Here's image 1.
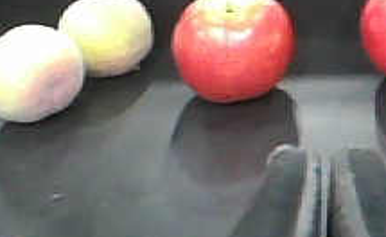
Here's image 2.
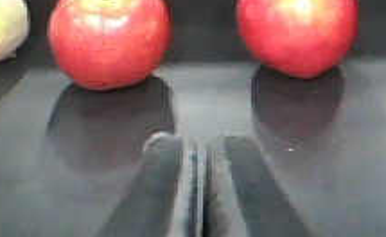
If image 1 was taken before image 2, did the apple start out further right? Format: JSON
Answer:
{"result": "yes"}
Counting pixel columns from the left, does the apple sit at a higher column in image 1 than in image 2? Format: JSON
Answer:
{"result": "yes"}
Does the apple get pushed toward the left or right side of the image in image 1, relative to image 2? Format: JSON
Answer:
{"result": "right"}
